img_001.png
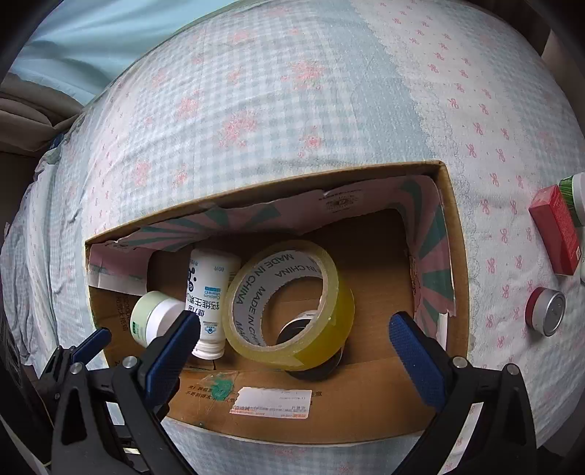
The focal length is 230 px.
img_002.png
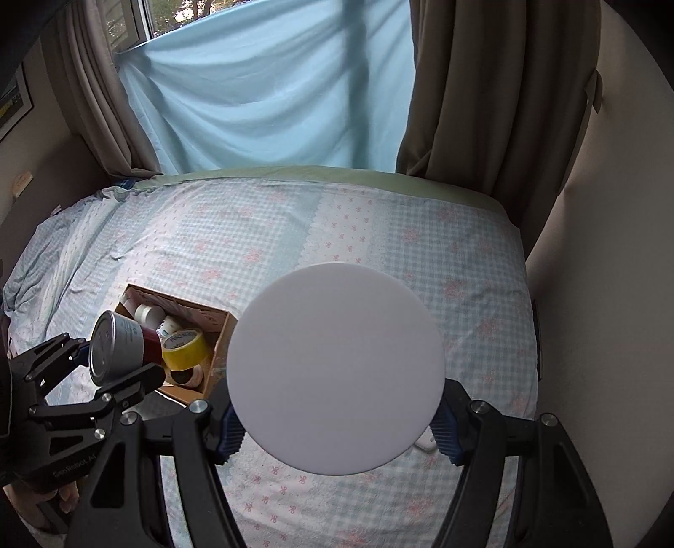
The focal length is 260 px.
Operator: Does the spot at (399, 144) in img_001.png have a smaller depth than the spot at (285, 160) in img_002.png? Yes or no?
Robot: Yes
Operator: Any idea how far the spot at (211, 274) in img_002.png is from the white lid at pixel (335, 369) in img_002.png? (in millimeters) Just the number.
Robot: 564
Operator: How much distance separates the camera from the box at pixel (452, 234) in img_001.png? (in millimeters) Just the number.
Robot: 94
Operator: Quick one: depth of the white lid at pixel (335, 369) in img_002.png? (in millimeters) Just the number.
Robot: 70
